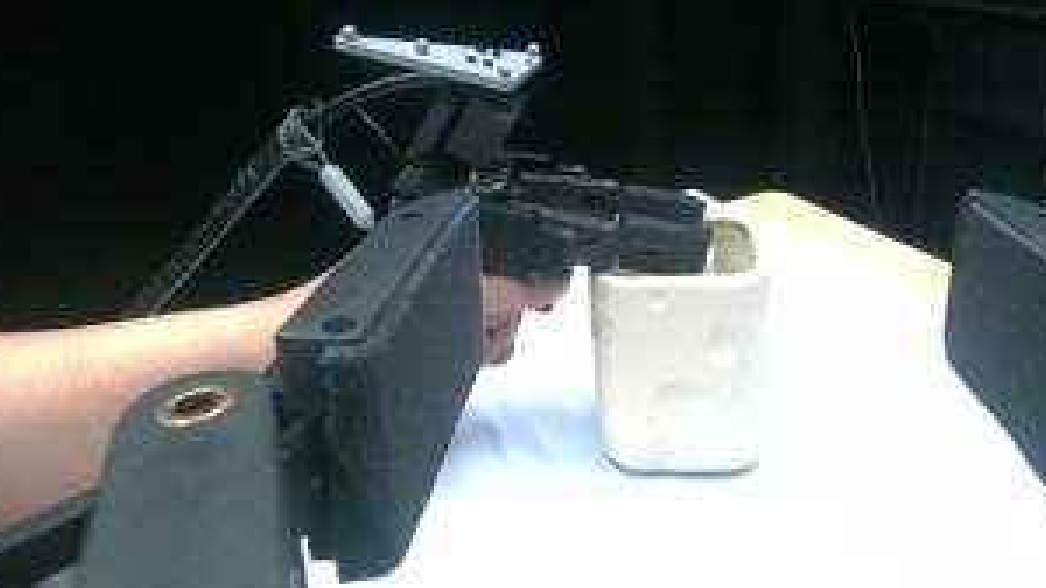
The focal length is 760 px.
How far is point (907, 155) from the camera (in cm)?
161.6
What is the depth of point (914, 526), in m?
0.331
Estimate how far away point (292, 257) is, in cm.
116.7
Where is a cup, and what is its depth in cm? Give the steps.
Position in the image: (680, 369)
Edges: (596, 346), (760, 346)
Span in pixels = 760 - 596 = 164 px
Real span ≈ 7.3 cm
Depth = focal length × real span / span in pixels = 760 × 7.3 / 164 = 33.8 cm
